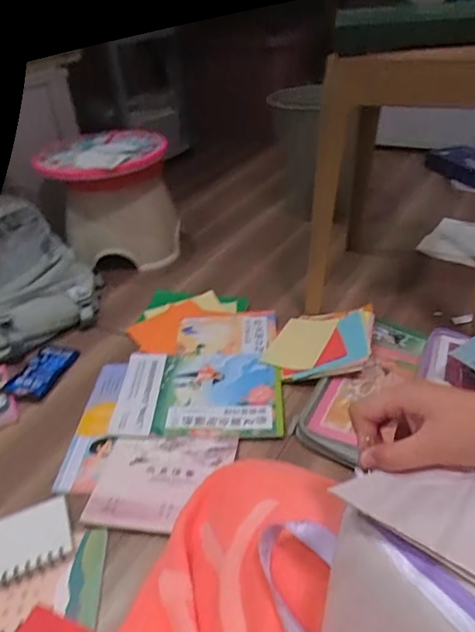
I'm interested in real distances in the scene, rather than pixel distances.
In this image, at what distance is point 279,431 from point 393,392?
0.40 metres

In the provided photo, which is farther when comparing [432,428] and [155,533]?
[155,533]

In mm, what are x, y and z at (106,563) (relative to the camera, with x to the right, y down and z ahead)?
(-155, 293, 595)

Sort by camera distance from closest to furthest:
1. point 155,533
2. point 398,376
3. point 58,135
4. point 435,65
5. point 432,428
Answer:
point 432,428 → point 155,533 → point 435,65 → point 398,376 → point 58,135

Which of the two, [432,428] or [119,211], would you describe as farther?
[119,211]

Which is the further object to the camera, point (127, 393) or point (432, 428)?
point (127, 393)

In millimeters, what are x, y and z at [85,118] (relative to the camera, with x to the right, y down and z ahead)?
(-489, -636, 1620)

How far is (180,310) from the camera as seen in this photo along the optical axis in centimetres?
101.5

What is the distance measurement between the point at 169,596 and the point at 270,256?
0.91 metres

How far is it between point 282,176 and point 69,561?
1.18 m

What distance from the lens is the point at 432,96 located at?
2.362 feet

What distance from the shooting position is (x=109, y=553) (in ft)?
1.98

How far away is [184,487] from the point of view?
0.66m

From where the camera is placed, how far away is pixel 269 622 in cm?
40.0

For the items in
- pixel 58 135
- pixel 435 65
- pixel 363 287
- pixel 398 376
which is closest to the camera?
pixel 435 65

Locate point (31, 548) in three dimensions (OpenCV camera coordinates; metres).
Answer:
(-0.243, 0.274, 0.592)

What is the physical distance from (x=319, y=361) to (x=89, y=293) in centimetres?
48.9

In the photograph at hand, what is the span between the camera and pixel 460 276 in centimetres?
107.0

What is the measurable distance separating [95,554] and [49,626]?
8.6cm

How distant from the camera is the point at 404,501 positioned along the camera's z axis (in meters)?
0.31

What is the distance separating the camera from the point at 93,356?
0.93m

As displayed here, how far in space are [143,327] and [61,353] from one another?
15.5 cm

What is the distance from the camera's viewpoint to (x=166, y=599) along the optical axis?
1.448 feet
